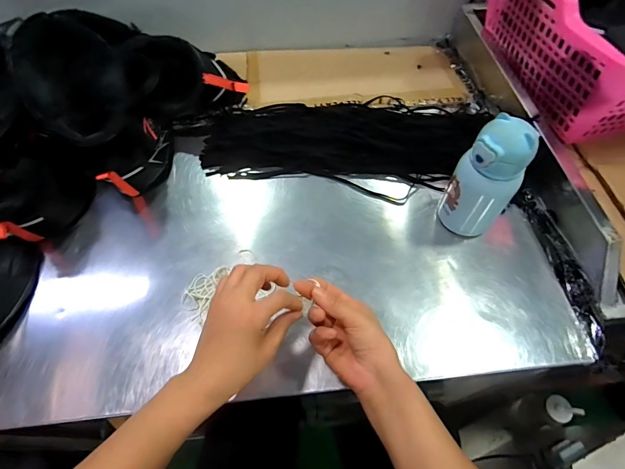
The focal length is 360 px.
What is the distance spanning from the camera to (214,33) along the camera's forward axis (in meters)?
0.824

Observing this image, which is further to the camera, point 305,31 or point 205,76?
point 305,31

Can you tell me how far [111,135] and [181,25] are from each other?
42.3 cm

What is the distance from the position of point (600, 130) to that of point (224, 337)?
25.21 inches

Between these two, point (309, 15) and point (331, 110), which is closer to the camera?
point (331, 110)

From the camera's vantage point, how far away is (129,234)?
574mm

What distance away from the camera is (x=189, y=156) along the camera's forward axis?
0.631 metres

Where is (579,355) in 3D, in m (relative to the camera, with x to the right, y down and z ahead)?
(0.341, 0.155, 0.458)

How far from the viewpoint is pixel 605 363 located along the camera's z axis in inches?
44.49

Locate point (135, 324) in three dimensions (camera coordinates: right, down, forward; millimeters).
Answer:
(-240, 122, 486)

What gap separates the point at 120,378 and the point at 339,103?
58.3 cm

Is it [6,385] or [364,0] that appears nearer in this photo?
[6,385]

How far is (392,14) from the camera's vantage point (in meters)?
0.851

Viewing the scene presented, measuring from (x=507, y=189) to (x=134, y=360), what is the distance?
21.23 inches

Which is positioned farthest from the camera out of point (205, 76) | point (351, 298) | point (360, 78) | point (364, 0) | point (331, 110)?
point (364, 0)

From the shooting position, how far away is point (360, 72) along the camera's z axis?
29.63 inches

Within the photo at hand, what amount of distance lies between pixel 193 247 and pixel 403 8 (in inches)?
28.89

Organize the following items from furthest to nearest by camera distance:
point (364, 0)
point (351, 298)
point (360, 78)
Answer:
point (364, 0) → point (360, 78) → point (351, 298)

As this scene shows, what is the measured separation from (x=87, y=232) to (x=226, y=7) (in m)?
0.573

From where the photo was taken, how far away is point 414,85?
2.383 feet

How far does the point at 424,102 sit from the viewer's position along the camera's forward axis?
695 millimetres

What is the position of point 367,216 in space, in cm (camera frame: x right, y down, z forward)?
(8.7, -2.9, 57.1)

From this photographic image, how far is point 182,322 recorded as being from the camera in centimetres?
48.2
